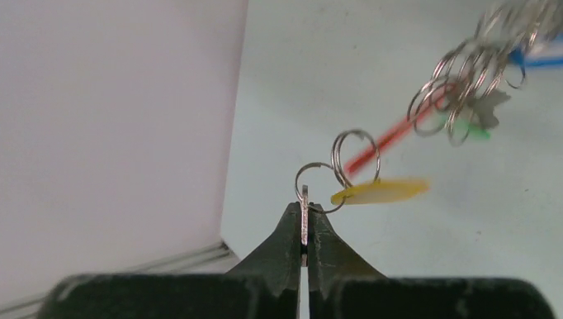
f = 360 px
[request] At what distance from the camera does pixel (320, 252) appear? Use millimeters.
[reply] 89
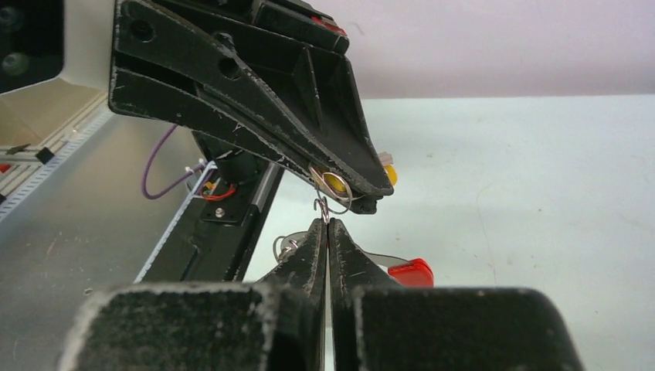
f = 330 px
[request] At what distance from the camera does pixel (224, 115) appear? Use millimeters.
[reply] 140
